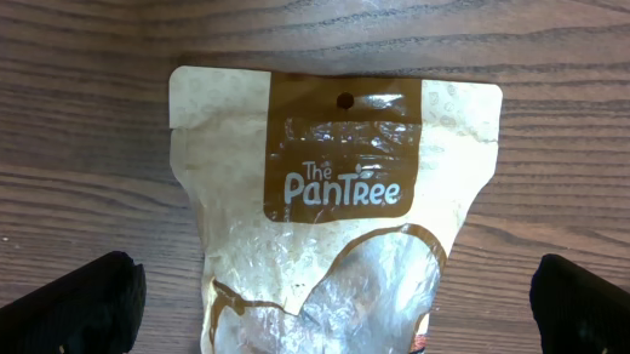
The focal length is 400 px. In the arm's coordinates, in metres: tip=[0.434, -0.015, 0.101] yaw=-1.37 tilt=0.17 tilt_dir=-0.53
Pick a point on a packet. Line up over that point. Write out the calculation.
Packet: pixel (332, 167)
Spot straight below the gripper: (301, 154)
Error right in the image ≈ 0.013 m
Error up in the image ≈ -0.006 m
Image right, in the arm's axes = (cos(yaw), sin(yaw)) = (cos(-1.37), sin(-1.37)) = (0.199, -0.980)
Image up, in the arm's axes = (-sin(yaw), cos(yaw)) = (0.980, 0.199)
Move = error right × image right + error up × image up = 0.013 × (0.199, -0.980) + (-0.006) × (0.980, 0.199) = (-0.003, -0.014) m
New position = tip + move = (0.434, -0.015) + (-0.003, -0.014) = (0.431, -0.029) m
Distance to move = √((-0.003)² + (-0.014)²) = 0.014 m
Lined up before the move (within 0.02 m)? 0.014 < 0.02, so yes
